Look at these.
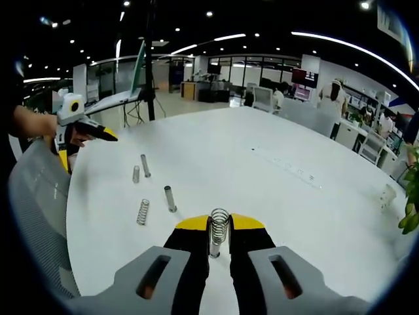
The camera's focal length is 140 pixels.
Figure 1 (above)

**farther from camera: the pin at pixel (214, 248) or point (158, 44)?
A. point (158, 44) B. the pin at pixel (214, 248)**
A. point (158, 44)

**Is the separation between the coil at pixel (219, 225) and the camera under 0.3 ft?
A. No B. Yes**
A. No

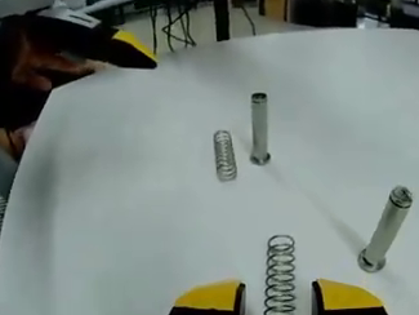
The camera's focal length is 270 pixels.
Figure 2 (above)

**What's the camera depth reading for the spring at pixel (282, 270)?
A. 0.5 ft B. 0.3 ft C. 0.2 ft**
A. 0.5 ft

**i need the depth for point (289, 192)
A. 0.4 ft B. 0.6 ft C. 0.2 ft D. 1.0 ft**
B. 0.6 ft

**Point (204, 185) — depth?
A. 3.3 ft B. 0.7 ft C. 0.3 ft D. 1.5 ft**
B. 0.7 ft

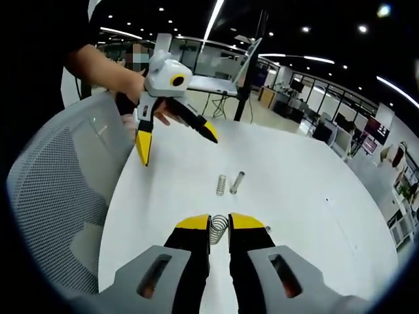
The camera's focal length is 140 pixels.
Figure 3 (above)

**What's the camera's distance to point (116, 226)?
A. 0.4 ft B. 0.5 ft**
B. 0.5 ft

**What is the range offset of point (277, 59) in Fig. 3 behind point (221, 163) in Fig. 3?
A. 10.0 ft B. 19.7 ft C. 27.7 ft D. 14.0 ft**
D. 14.0 ft

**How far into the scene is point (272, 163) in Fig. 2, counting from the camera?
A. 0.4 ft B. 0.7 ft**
B. 0.7 ft

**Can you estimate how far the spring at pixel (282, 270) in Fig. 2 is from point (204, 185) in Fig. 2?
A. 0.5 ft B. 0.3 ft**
B. 0.3 ft

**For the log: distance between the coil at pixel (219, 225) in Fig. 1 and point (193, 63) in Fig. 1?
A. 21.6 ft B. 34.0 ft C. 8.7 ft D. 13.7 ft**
A. 21.6 ft

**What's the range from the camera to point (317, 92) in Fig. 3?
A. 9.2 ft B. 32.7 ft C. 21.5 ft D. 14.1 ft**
D. 14.1 ft

